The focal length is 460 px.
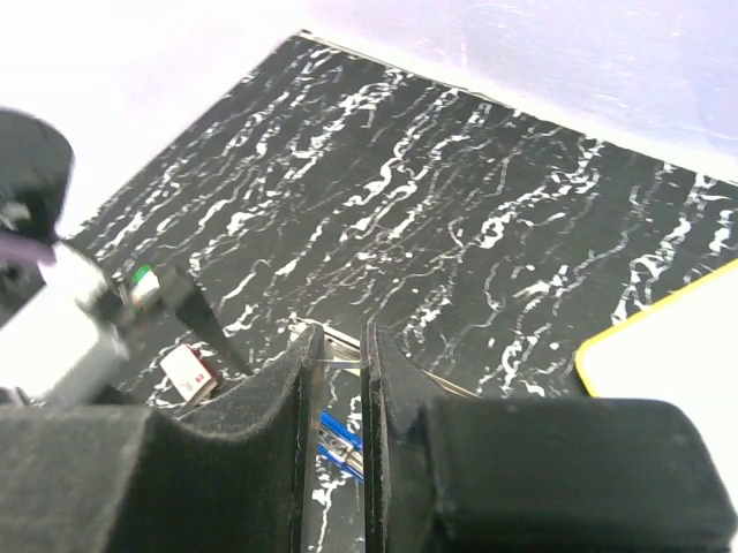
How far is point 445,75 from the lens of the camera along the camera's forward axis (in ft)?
2.187

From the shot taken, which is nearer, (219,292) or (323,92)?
(219,292)

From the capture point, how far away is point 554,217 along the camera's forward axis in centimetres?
50.8

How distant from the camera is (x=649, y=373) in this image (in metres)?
0.354

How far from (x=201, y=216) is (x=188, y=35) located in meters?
0.328

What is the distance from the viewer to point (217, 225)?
2.122ft

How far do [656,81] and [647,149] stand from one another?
79 mm

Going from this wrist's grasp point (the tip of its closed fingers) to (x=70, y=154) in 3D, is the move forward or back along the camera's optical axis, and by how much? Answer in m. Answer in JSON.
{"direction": "forward", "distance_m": 0.097}

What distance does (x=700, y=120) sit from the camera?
18.29 inches

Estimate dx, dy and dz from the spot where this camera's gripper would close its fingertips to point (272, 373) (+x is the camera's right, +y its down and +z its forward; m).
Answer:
(-0.013, 0.003, -0.052)

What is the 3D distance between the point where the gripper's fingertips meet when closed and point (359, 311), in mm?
366

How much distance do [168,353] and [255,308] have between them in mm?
122

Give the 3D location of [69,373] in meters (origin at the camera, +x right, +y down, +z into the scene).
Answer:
(-0.135, 0.042, 0.201)

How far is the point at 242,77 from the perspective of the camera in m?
0.819

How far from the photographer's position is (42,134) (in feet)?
0.796

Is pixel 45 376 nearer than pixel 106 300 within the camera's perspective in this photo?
Yes

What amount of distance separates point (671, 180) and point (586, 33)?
0.184m

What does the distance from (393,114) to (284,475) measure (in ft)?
2.167

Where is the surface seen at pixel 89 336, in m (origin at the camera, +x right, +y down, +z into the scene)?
(-0.129, 0.026, 0.207)

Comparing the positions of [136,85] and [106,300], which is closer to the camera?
[106,300]

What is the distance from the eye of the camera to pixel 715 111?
44.9 centimetres

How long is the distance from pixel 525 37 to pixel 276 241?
39.6cm

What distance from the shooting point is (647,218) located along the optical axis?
1.567ft

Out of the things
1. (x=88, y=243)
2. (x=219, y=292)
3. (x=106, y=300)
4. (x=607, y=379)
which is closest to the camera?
(x=106, y=300)

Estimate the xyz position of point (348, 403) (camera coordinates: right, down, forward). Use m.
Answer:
(-0.022, 0.126, 0.465)

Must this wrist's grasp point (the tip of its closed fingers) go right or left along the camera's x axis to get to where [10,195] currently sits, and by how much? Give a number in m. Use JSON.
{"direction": "left", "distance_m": 0.167}

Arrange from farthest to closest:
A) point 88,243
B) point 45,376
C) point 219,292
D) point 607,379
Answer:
1. point 88,243
2. point 219,292
3. point 607,379
4. point 45,376
